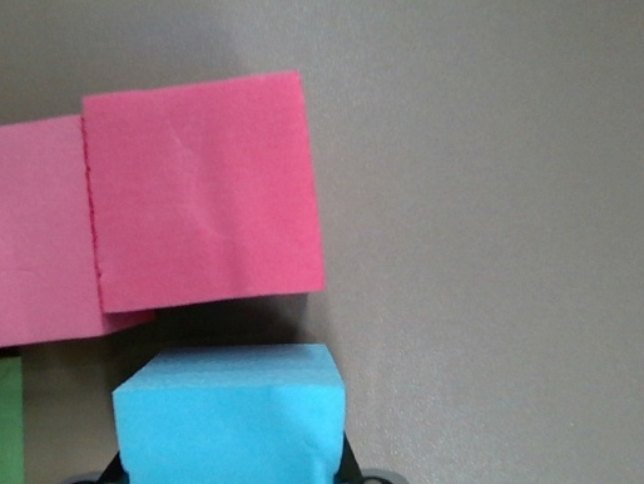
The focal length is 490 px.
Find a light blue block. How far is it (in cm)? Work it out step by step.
Location: (228, 431)
Endpoints: (122, 454), (341, 454)
Span in pixels = 341 − 122 = 219 px
Actual span ≈ 5.4 cm
Distance from the camera = focal length × actual span ÷ span in pixels = 490 × 5.4 ÷ 219 = 12.1 cm
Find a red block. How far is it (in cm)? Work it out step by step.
Location: (201, 174)
Endpoints: (93, 205), (313, 180)
Span in pixels = √((313 − 93)² + (205 − 180)²) = 221 px
Actual span ≈ 5.9 cm
Distance from the camera = focal length × actual span ÷ span in pixels = 490 × 5.9 ÷ 221 = 13.1 cm
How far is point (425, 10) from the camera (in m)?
0.20
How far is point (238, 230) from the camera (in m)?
0.13
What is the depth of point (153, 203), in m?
0.13
